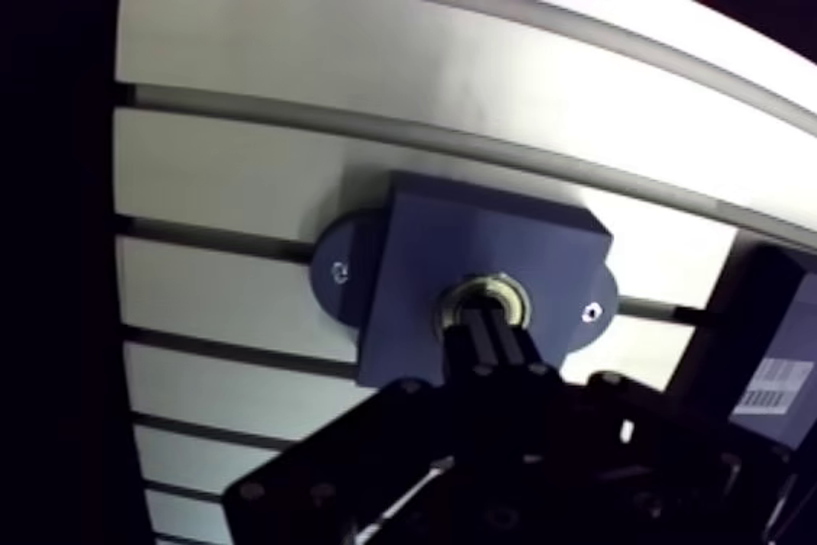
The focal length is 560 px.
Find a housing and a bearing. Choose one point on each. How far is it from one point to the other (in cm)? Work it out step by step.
Housing: pixel (419, 261), depth ≈ 17.7 cm
Bearing: pixel (487, 302), depth ≈ 17.7 cm
Difference in the image plane ≈ 2.6 cm
Depth difference = 17.7 − 17.7 = 0.0 cm
Distance = √(difference in the image plane² + depth difference²) = √(2.6² + 0.0²) = 2.6 cm
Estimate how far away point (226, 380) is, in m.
0.23
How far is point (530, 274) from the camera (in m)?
0.18
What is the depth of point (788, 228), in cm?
20.7
